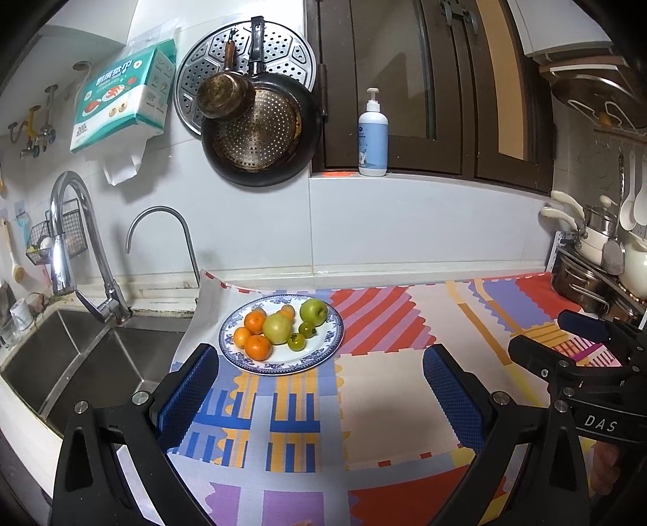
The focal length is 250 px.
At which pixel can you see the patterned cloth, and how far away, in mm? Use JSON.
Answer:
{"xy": [364, 316], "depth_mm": 471}

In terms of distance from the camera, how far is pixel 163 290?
1.778ft

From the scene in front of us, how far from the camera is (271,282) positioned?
0.539 metres

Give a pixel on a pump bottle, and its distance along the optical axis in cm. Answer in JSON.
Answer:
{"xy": [373, 135], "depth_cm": 42.1}

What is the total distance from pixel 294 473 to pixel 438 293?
465 millimetres

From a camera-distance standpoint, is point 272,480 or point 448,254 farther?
point 448,254

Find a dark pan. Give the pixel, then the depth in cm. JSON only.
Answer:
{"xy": [260, 140], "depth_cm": 37.8}

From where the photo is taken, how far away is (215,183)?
0.449 m

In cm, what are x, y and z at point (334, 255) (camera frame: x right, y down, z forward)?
(3.0, -4.2, 53.0)

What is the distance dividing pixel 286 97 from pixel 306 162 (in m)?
0.132

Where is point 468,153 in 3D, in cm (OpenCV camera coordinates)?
(36.6, -30.0, 48.3)

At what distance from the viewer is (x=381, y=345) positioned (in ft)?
1.299

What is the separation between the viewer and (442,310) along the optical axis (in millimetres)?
469

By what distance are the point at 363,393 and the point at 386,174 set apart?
429 mm

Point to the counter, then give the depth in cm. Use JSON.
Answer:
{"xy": [387, 388], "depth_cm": 31.3}

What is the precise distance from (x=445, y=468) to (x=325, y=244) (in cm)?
45.2

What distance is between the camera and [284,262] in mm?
535

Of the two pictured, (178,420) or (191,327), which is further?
(191,327)

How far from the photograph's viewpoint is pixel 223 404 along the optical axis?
29.1cm

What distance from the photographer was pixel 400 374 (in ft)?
1.099

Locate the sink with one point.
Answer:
(81, 364)

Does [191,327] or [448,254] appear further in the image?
[448,254]

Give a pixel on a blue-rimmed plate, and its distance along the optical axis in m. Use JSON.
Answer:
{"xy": [323, 351], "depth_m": 0.373}
